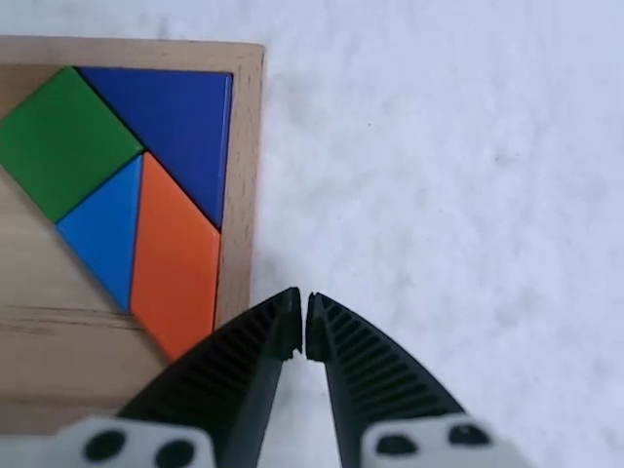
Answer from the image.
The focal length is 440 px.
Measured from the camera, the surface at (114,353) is 14 cm away.
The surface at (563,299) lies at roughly 15 cm from the camera.
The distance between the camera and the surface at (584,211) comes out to 15 cm.
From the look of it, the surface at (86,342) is 14 cm from the camera.
